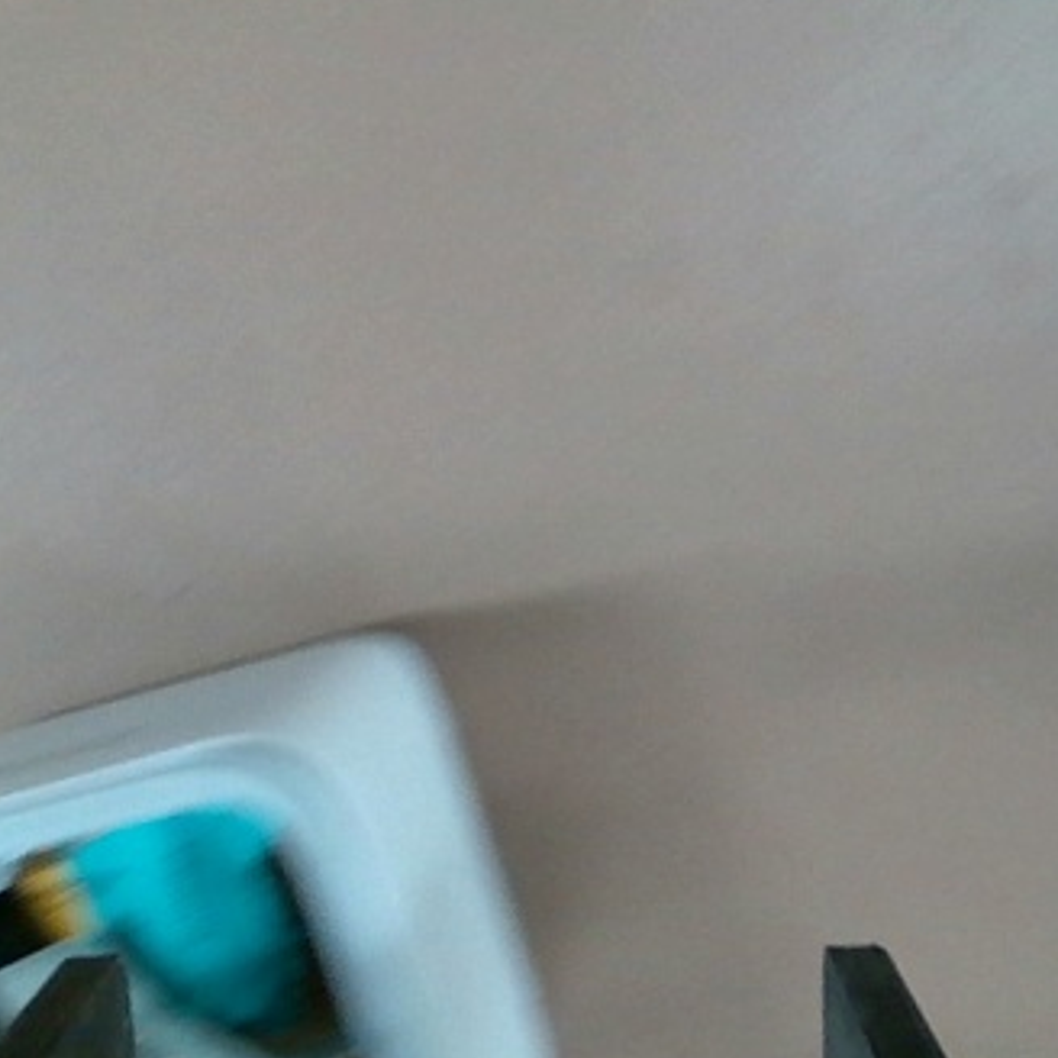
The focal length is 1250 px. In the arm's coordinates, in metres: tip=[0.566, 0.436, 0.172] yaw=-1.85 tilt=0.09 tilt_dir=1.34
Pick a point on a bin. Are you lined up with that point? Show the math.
Bin: at (330, 743)
Where the gripper would land: (570, 681)
Offset right in the picture ≈ -0.037 m
Offset up in the picture ≈ 0.012 m (measured in the arm's xy plane; from this camera angle, the point appears below the landing spot)
Picture right, in the arm's axes = (cos(yaw), sin(yaw)) = (cos(-1.85), sin(-1.85)) = (-0.276, -0.961)
Picture up, in the arm's axes = (-sin(yaw), cos(yaw)) = (0.961, -0.276)
Move = offset right * picture right + offset up * picture up = -0.037 * (-0.276, -0.961) + 0.012 * (0.961, -0.276) = (0.022, 0.032) m
Target = tip + move = (0.566, 0.436) + (0.022, 0.032) = (0.588, 0.468) m
Distance to move = sqrt(0.022^2 + 0.032^2) = 0.039 m
Lined up (within 0.02 m)? 0.039 >= 0.02, so no
